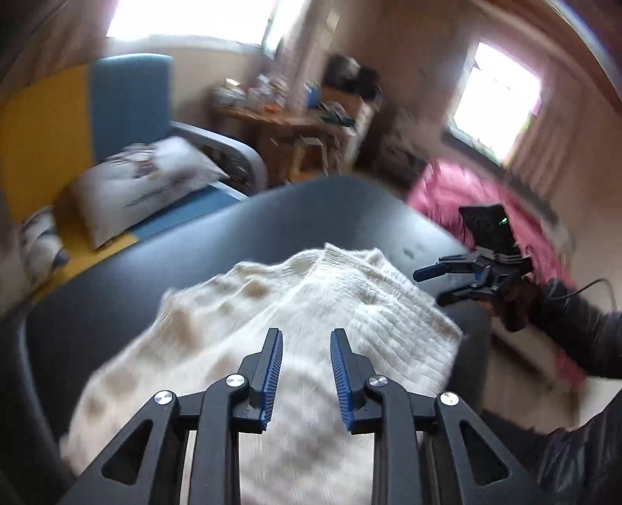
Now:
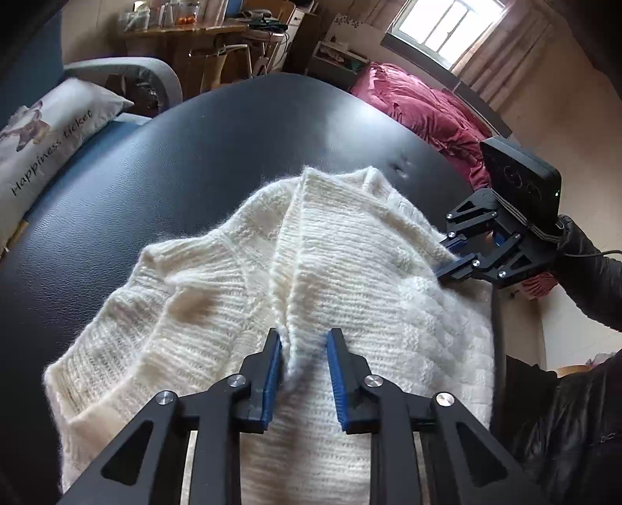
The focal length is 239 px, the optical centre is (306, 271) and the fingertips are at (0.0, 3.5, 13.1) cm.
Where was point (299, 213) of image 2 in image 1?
[317, 266]
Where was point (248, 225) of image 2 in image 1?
[291, 267]
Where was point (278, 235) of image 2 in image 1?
[305, 275]
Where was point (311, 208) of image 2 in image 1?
[324, 264]
